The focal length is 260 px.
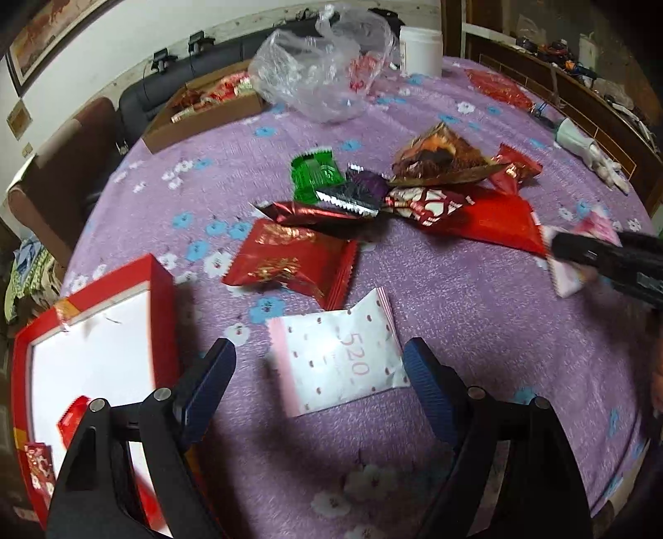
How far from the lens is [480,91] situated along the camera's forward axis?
29.8cm

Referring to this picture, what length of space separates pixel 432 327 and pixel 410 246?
57mm

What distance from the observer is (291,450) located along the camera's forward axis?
106 mm

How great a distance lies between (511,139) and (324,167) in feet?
0.793

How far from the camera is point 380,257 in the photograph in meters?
0.161

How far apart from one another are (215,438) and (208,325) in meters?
0.072

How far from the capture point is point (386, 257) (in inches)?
6.31

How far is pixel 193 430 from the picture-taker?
0.211 ft

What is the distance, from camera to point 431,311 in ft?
0.449

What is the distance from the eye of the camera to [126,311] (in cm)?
15.3

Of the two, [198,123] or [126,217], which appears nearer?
[126,217]

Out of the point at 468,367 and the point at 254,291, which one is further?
the point at 254,291

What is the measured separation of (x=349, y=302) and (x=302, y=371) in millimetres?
49

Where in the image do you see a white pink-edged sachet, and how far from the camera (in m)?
(338, 365), 0.115 m

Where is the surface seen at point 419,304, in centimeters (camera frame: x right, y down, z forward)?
(5.9, 1.9, 14.0)

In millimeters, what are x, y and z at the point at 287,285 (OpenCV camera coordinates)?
(-19, 8, 151)

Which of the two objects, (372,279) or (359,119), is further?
(359,119)

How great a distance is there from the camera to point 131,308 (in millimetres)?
153
